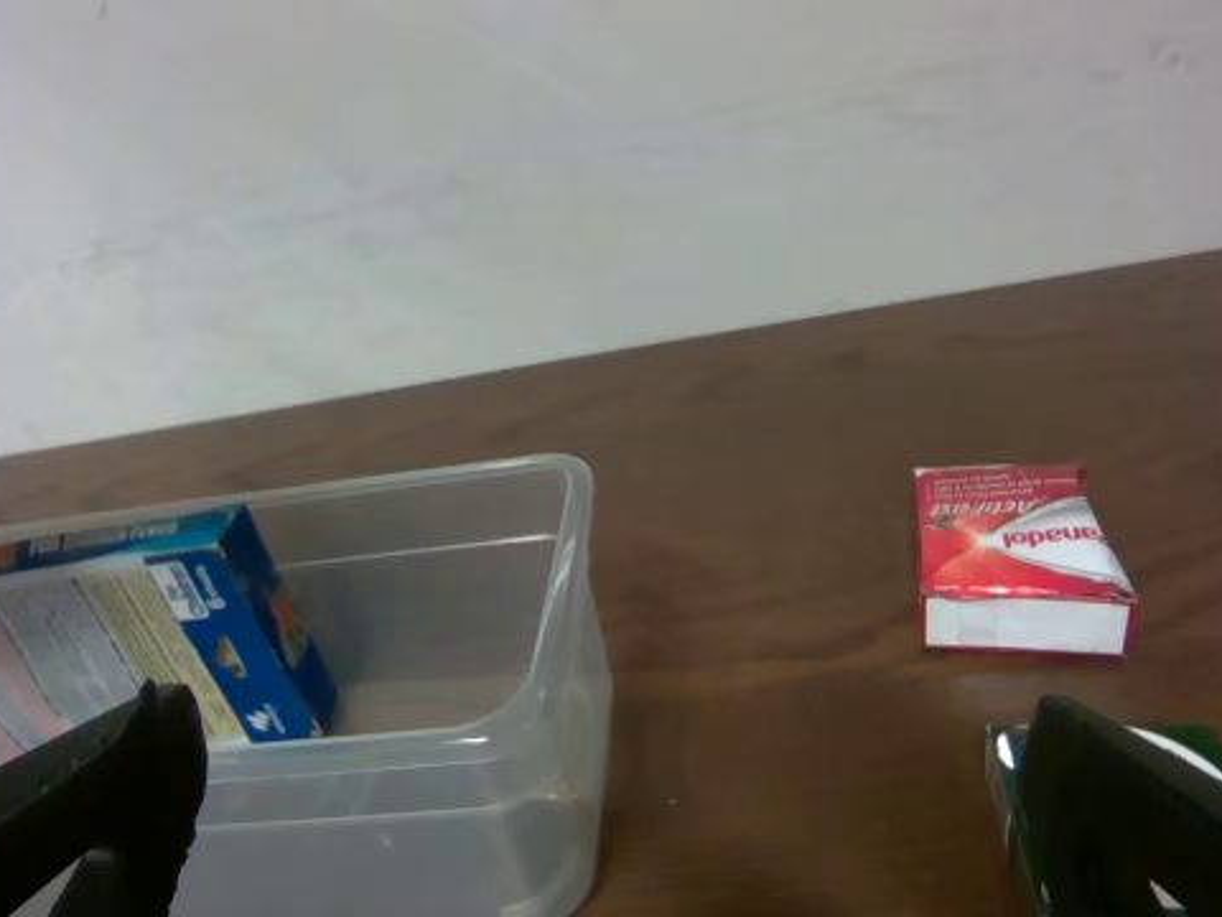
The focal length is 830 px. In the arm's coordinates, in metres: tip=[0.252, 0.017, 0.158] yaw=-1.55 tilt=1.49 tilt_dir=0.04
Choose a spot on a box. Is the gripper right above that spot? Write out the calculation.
Box: at (110, 625)
Going straight down, the gripper lands: below the image
Offset right in the image ≈ -0.205 m
Offset up in the image ≈ 0.162 m
Image right, in the arm's axes = (cos(yaw), sin(yaw)) = (cos(-1.55), sin(-1.55)) = (0.021, -1.000)
Image up, in the arm's axes = (-sin(yaw), cos(yaw)) = (1.000, 0.021)
Move = offset right × image right + offset up × image up = -0.205 × (0.021, -1.000) + 0.162 × (1.000, 0.021) = (0.158, 0.208) m
New position = tip + move = (0.252, 0.017) + (0.158, 0.208) = (0.410, 0.225) m
Length of the move = √(0.158² + 0.208²) = 0.261 m
Lined up (within 0.02 m)? 0.261 ≥ 0.02, so no
